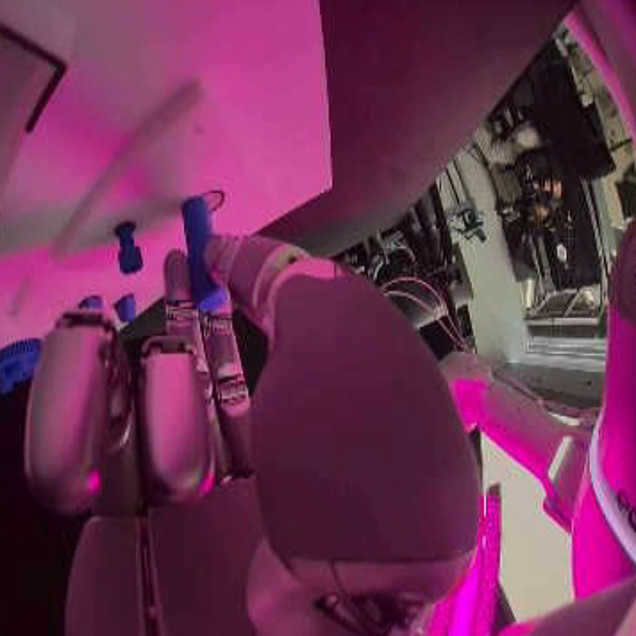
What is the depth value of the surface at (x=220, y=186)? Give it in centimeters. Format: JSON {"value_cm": 12.9}
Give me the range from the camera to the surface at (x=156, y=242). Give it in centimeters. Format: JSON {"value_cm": 13.4}
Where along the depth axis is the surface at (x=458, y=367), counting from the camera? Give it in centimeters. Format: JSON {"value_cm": 43.5}
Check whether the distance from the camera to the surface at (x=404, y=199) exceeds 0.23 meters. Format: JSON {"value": true}
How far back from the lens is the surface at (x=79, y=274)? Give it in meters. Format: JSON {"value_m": 0.102}
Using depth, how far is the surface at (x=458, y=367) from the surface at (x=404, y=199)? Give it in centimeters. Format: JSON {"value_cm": 27.1}
